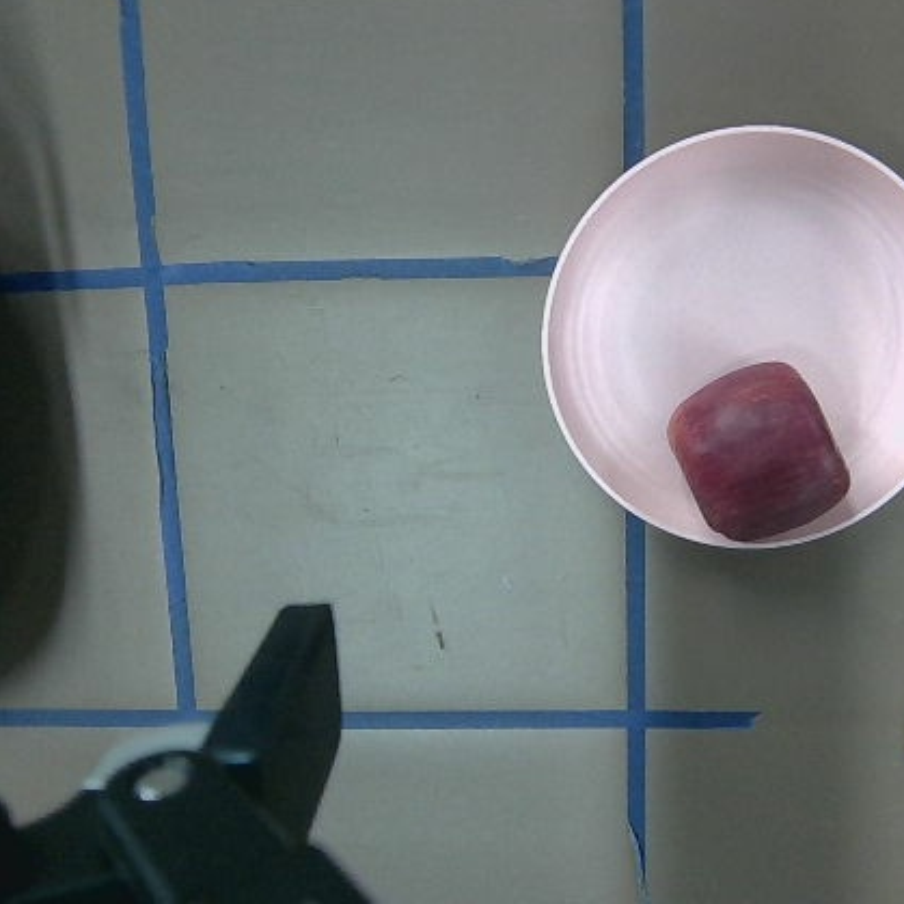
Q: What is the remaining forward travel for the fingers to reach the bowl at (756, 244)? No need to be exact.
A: Still 34 centimetres.
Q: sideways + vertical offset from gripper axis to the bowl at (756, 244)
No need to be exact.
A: Go 7 centimetres right and 4 centimetres up.
